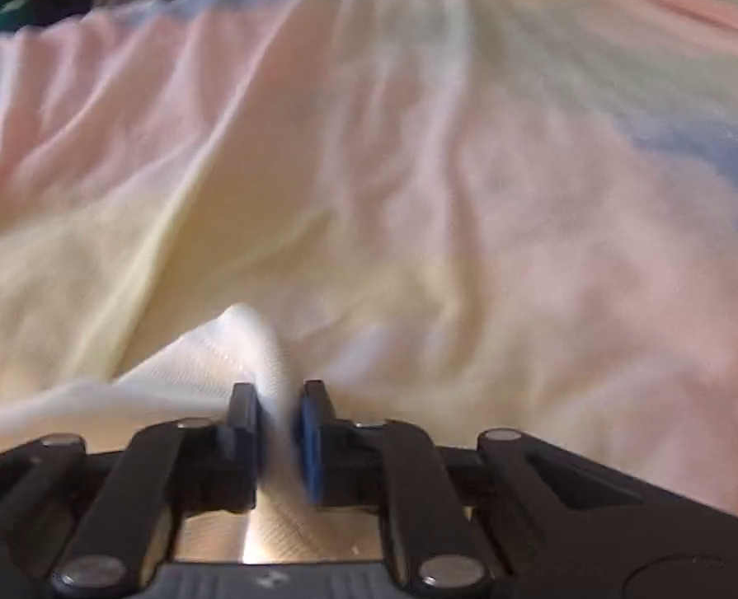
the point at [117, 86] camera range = 339 mm
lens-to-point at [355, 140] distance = 316 mm
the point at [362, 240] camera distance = 259 mm
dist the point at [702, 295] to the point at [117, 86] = 340 mm
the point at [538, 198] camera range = 285 mm
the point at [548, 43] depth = 458 mm
